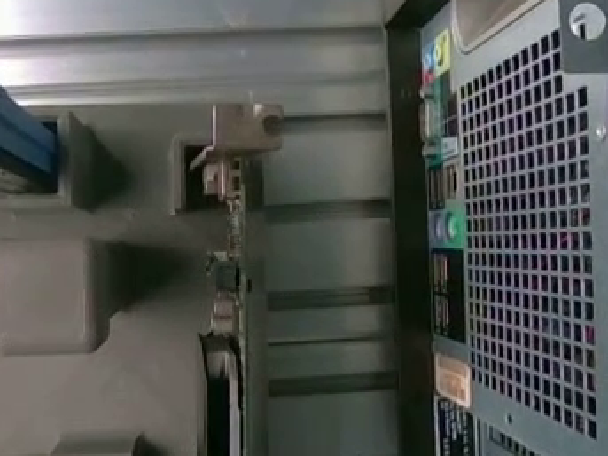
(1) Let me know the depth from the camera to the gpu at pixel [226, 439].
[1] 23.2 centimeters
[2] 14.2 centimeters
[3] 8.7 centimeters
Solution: [1] 23.2 centimeters
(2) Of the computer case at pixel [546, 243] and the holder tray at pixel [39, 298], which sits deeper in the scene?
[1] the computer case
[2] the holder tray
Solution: [1] the computer case
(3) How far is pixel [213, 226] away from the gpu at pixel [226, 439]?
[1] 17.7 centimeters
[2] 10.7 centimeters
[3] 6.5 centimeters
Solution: [2] 10.7 centimeters
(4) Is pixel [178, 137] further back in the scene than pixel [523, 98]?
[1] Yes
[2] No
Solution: [1] Yes
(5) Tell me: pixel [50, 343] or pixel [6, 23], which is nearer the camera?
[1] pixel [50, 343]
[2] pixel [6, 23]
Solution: [1] pixel [50, 343]
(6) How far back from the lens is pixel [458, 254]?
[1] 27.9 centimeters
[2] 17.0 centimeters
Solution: [1] 27.9 centimeters
